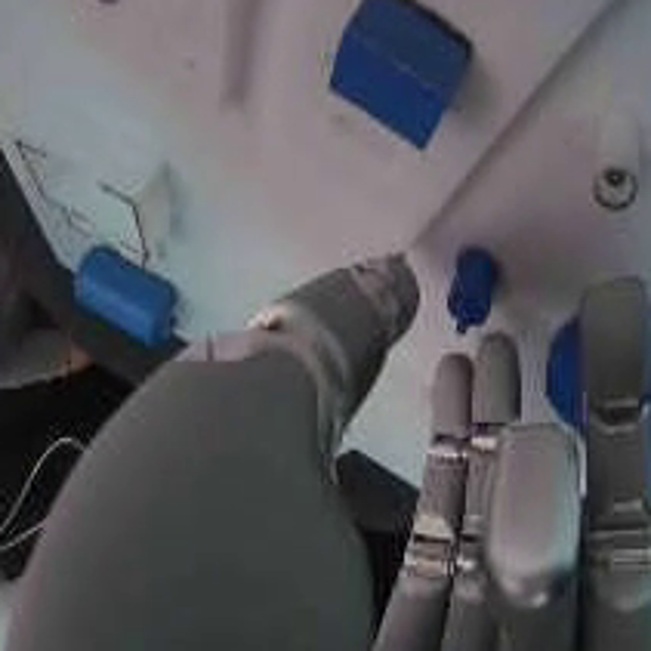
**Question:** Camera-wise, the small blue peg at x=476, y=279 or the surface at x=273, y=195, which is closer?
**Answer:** The small blue peg at x=476, y=279

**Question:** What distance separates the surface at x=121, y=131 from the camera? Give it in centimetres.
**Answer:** About 14.9 centimetres

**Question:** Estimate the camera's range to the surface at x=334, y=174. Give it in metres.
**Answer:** About 0.125 metres

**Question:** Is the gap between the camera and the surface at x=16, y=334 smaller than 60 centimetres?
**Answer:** No

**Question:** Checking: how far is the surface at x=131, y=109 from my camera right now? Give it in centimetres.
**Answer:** About 13.8 centimetres

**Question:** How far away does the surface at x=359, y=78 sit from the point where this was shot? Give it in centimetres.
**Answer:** About 7.4 centimetres

